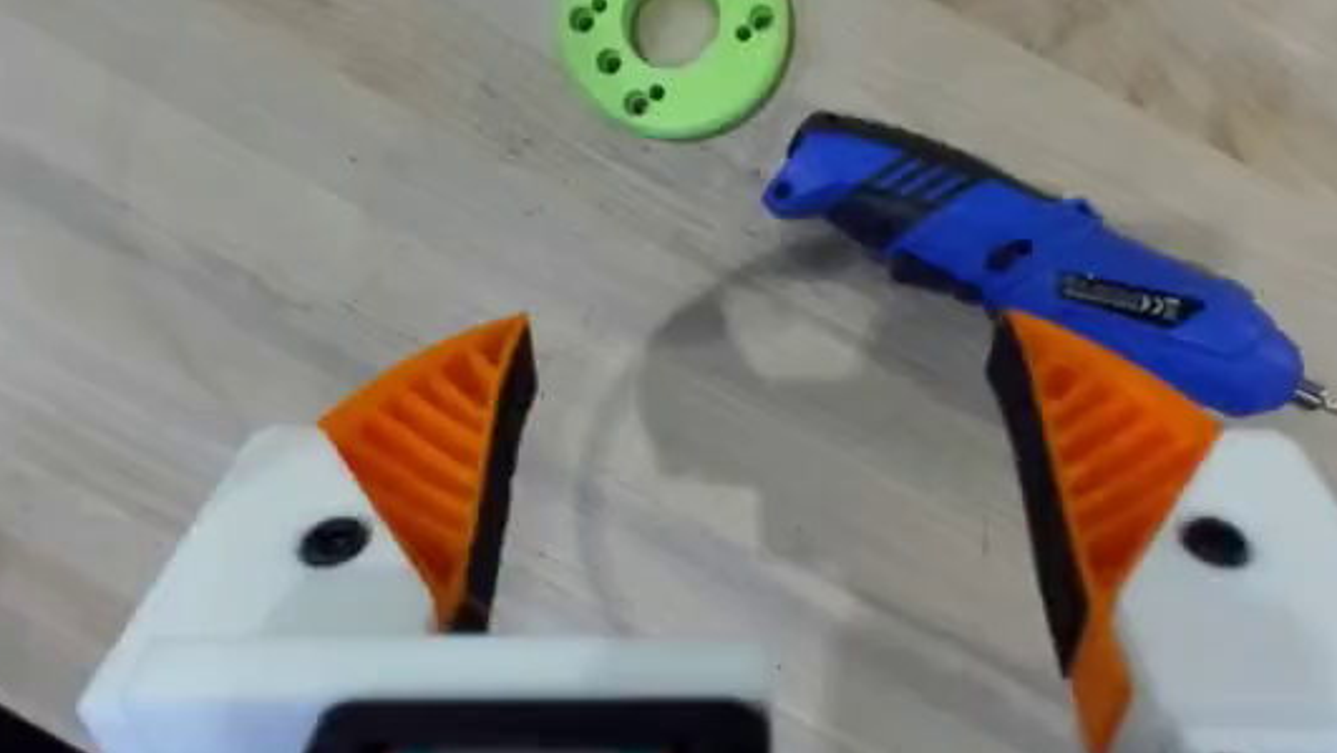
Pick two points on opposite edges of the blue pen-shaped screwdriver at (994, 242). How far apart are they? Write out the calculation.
Actual span ≈ 19.7 cm
Edges: (786, 157), (1302, 367)
Span in the image = √((1302 - 786)² + (367 - 157)²) = 557 px
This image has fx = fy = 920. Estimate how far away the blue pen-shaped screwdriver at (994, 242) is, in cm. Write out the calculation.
Distance from the camera = focal length · actual span / span in the image = 920 · 19.7 / 557 = 32.5 cm
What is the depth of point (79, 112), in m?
0.385
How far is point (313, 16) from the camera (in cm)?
37.8
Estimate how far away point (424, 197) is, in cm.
37.9
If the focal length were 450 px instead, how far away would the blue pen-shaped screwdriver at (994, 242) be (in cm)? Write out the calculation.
Distance from the camera = focal length · actual span / span in the image = 450 · 19.7 / 557 = 15.9 cm
